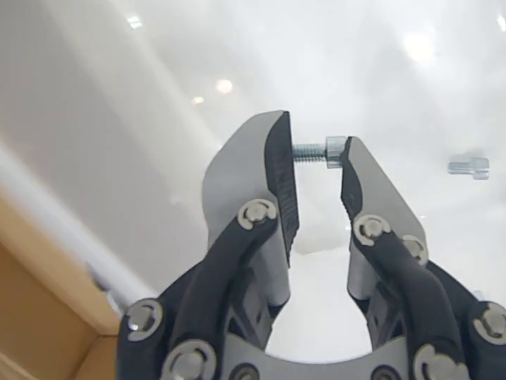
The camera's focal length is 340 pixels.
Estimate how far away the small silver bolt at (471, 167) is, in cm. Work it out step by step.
Physical size ≈ 2.2 cm
Opposite edges: (448, 165), (489, 169)
Size in pixels = √((489 - 448)² + (169 - 165)²) = 41 px
Distance from the camera = focal length · physical size / size in pixels = 340 · 2.2 / 41 = 18.2 cm
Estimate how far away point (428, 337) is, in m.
0.065
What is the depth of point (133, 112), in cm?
19.4
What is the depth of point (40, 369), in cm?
31.1
